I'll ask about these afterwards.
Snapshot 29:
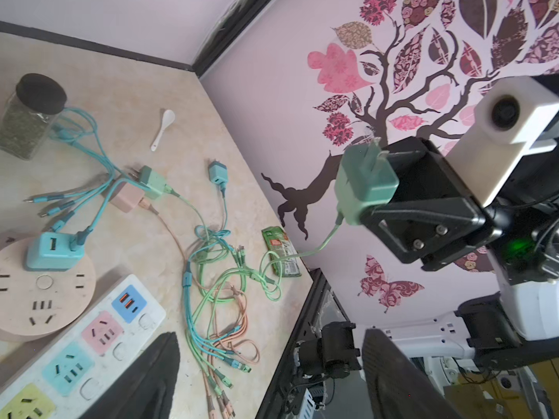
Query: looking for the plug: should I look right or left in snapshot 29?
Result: right
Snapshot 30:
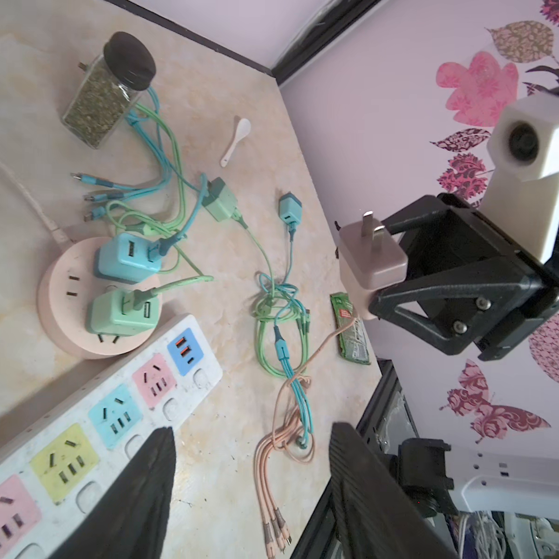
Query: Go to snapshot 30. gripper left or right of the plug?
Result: left
